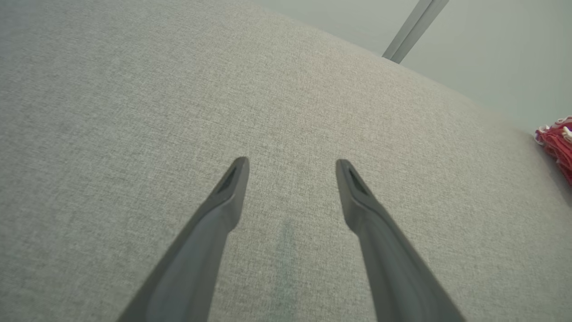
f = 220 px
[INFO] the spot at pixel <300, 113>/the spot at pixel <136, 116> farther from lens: the spot at pixel <300, 113>
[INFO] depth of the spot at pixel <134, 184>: 12.0 centimetres
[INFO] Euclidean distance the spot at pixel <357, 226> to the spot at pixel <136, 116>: 14.7 centimetres
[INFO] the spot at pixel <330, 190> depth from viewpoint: 15.6 centimetres
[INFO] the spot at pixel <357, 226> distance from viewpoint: 8.4 centimetres
